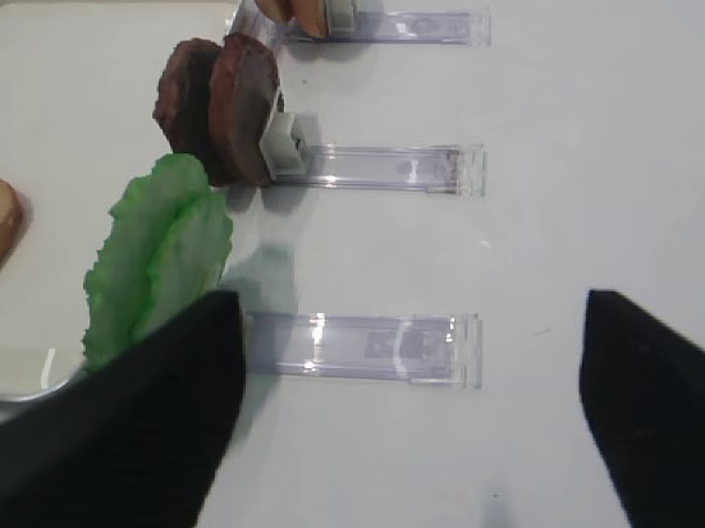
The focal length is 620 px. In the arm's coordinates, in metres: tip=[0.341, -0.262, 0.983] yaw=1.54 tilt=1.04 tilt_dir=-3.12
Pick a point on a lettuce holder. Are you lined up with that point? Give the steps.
Lettuce holder: pixel (364, 345)
Going straight down, the gripper lands: below the image
Gap right in the image ~ -0.042 m
Gap up in the image ~ 0.093 m
Image right, in the arm's axes = (cos(yaw), sin(yaw)) = (cos(1.54), sin(1.54)) = (0.031, 1.000)
Image up, in the arm's axes = (-sin(yaw), cos(yaw)) = (-1.000, 0.031)
Move = gap right * image right + gap up * image up = -0.042 * (0.031, 1.000) + 0.093 * (-1.000, 0.031) = (-0.094, -0.039) m
Goal = tip + move = (0.341, -0.262) + (-0.094, -0.039) = (0.247, -0.301) m
Length of the move = sqrt((-0.094)**2 + (-0.039)**2) = 0.102 m
Lined up (within 0.02 m)? 0.102 >= 0.02, so no
